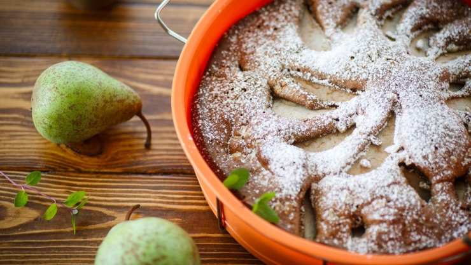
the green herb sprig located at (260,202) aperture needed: 1.8 cm
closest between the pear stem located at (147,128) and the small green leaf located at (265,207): the small green leaf
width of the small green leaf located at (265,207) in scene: 1.8 cm
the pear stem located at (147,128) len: 3.3 cm
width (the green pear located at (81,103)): 6.5 cm
